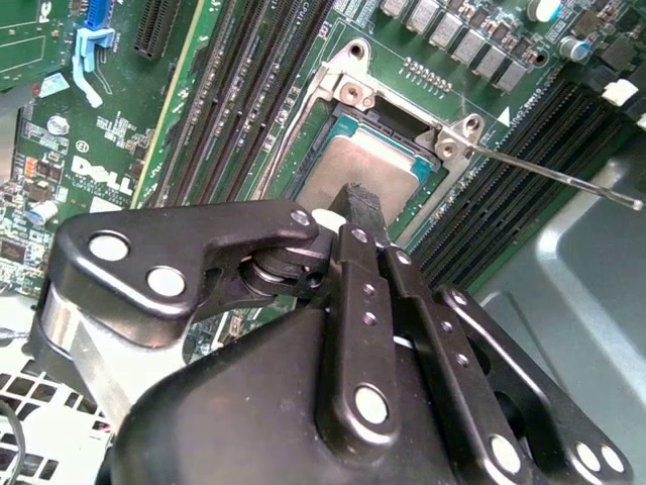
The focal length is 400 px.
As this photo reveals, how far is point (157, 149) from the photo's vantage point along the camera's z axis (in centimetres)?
14.2

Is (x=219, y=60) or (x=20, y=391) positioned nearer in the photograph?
(x=219, y=60)

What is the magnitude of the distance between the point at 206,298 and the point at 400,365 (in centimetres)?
4.8

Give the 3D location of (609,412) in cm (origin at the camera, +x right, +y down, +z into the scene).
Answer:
(9.8, 5.9, 13.5)

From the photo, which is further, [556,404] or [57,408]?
[57,408]

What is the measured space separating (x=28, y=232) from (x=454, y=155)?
0.201 meters

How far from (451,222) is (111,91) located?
0.155m

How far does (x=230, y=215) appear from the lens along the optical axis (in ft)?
0.317

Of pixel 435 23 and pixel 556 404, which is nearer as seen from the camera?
pixel 556 404

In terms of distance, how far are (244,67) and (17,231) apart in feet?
0.458

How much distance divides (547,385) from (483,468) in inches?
1.93

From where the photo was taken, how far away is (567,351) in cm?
15.7

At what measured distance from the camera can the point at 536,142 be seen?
0.167 meters

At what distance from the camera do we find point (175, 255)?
0.076 metres

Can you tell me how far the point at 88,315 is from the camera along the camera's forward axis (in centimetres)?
6.7

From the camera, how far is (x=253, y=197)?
180 millimetres

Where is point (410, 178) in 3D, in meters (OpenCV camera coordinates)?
(0.037, -0.026, 0.167)

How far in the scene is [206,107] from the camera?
15.5cm

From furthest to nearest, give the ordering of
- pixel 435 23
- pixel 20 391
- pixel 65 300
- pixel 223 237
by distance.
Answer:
1. pixel 20 391
2. pixel 435 23
3. pixel 223 237
4. pixel 65 300

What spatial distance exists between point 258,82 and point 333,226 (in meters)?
0.066

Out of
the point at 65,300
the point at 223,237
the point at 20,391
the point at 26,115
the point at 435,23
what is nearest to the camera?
the point at 65,300

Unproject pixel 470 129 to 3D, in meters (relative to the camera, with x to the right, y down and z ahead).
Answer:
(0.061, -0.046, 0.164)

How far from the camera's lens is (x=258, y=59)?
14.7 centimetres
